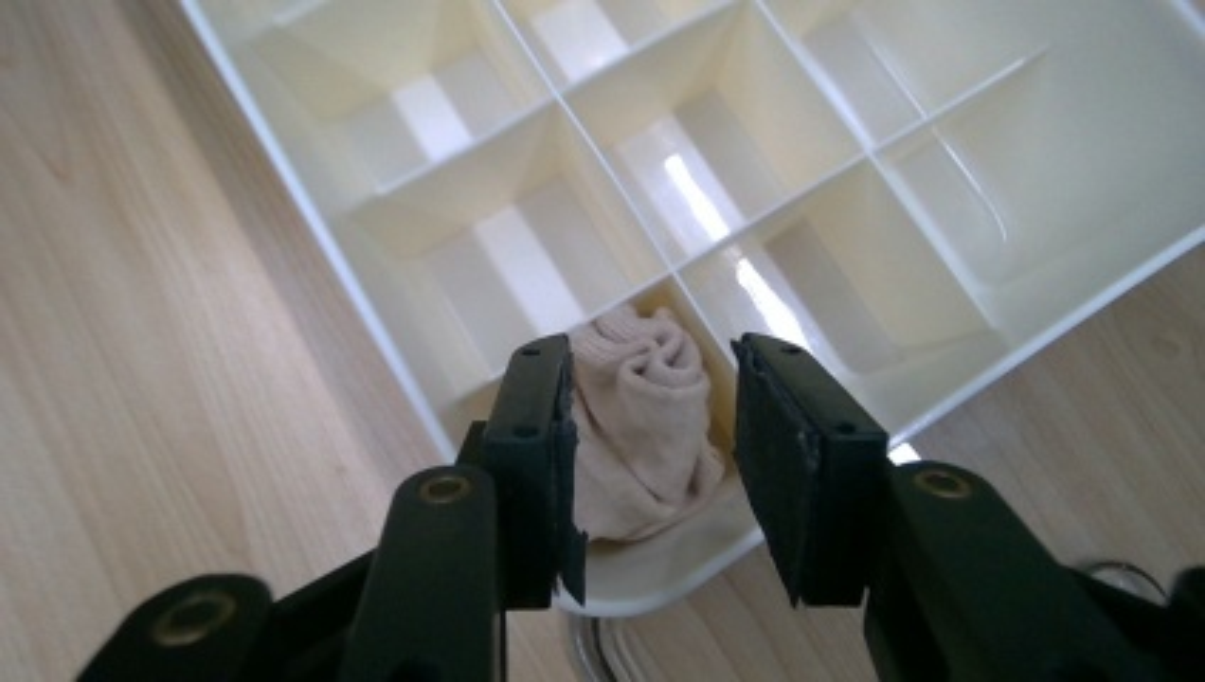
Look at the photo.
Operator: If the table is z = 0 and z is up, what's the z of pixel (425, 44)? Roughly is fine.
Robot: 2 centimetres
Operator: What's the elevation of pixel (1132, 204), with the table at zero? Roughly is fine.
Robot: 5 centimetres
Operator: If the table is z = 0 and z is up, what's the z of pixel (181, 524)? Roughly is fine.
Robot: 0 centimetres
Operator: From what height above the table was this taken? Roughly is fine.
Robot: 20 centimetres
